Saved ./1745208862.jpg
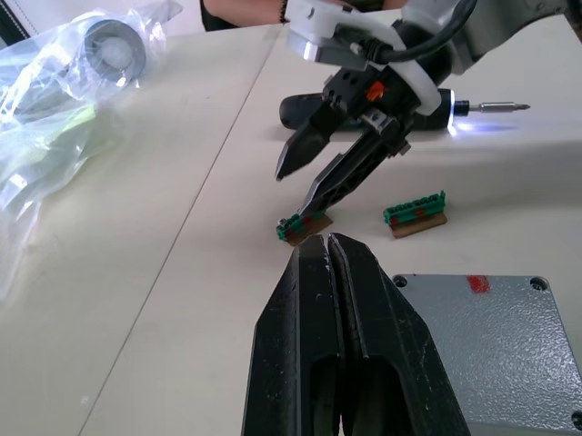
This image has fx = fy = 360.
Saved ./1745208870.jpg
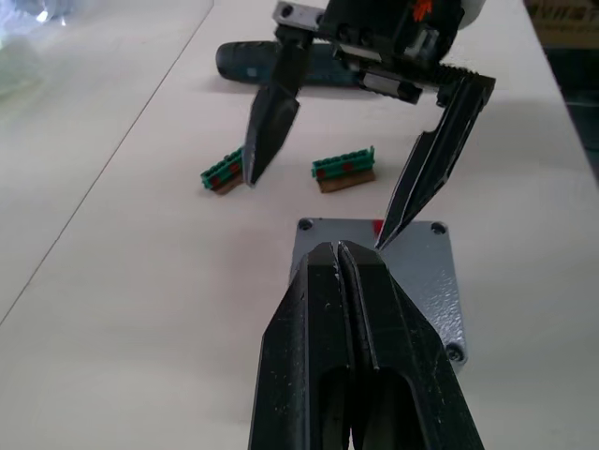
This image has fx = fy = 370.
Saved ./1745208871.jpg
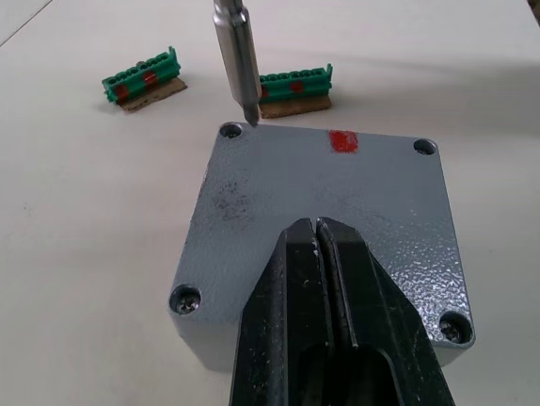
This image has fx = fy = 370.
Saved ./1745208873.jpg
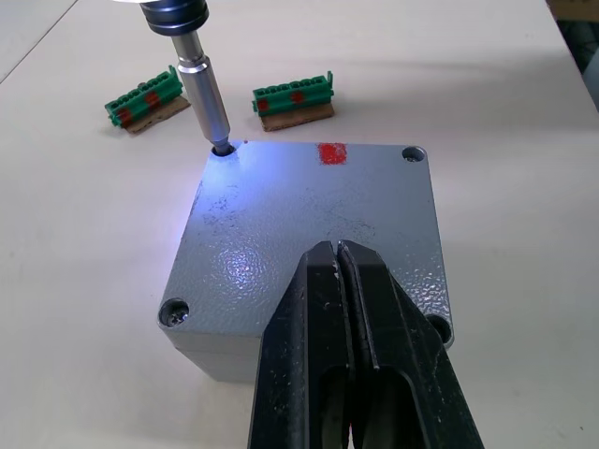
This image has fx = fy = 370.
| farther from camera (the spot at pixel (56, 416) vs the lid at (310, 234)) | spot at pixel (56, 416) |
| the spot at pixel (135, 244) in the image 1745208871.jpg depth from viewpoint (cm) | 16.4 |
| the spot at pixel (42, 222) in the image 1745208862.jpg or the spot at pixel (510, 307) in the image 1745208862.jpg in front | spot at pixel (510, 307) in the image 1745208862.jpg |
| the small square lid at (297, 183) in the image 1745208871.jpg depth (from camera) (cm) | 11.6 |
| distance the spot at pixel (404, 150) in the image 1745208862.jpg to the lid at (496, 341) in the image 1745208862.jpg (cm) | 14.4 |
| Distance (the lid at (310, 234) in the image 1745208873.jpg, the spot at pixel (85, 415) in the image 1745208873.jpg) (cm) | 10.8 |
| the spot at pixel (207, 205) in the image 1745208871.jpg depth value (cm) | 11.0 |
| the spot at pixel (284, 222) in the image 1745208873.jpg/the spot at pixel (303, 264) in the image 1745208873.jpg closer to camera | spot at pixel (303, 264) in the image 1745208873.jpg |
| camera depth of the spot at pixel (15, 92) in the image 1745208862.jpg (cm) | 44.7 |
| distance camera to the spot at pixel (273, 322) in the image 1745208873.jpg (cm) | 7.6 |
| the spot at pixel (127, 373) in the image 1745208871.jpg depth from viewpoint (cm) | 13.1 |
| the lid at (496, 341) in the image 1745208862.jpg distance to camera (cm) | 15.9 |
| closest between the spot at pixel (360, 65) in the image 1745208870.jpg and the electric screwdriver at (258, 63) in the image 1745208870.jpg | spot at pixel (360, 65) in the image 1745208870.jpg |
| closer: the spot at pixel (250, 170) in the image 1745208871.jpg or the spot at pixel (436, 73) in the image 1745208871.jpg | spot at pixel (250, 170) in the image 1745208871.jpg |
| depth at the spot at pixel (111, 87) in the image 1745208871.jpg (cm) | 20.9 |
